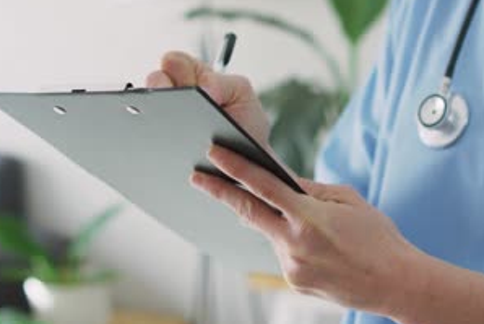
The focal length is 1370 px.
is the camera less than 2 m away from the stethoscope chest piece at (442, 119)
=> yes
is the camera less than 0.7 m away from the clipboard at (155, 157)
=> no
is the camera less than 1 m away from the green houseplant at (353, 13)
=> no
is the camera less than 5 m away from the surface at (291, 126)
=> yes
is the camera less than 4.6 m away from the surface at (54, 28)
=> yes
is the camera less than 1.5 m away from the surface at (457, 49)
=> yes
